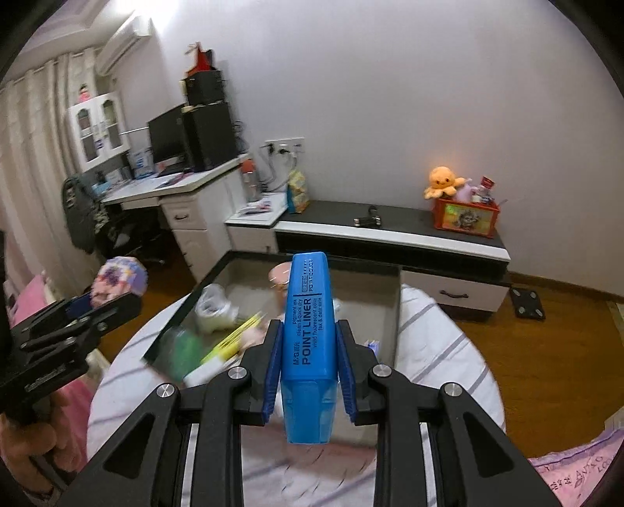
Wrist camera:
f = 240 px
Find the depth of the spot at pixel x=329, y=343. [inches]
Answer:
The depth is 3.9 inches.
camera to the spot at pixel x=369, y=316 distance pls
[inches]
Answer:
Estimated at 12.3 inches.
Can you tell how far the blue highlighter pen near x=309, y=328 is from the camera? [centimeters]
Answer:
Close to 10.4 centimeters.
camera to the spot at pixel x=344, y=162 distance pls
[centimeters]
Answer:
The depth is 120.7 centimeters.
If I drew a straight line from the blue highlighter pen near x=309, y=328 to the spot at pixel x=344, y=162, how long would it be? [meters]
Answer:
Best guess: 1.269 meters.
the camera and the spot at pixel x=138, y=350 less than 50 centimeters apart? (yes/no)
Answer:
yes
